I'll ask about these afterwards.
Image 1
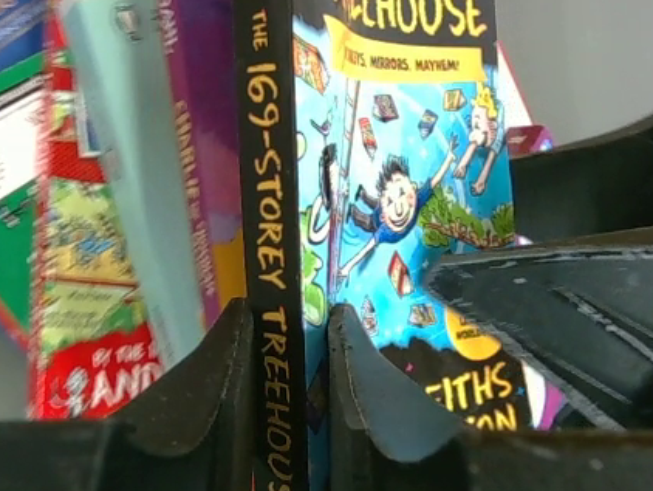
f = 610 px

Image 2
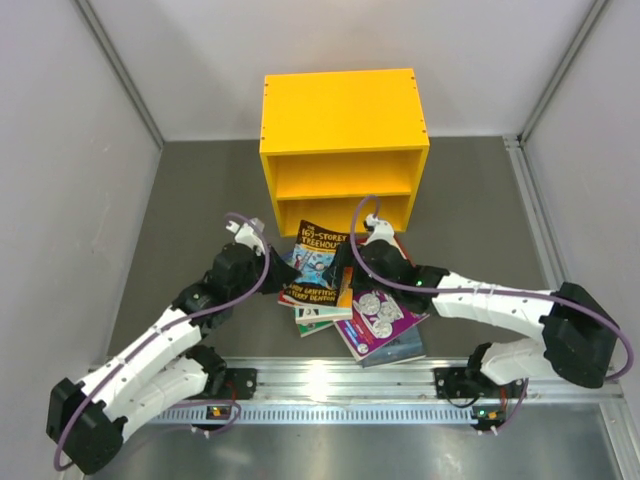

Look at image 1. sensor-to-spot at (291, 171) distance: 12 centimeters
